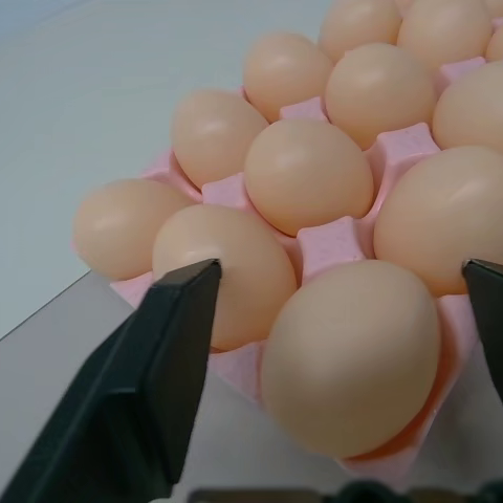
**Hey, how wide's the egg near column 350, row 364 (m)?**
It's about 0.044 m across.

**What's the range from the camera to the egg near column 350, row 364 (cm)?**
Maybe 8.3 cm.

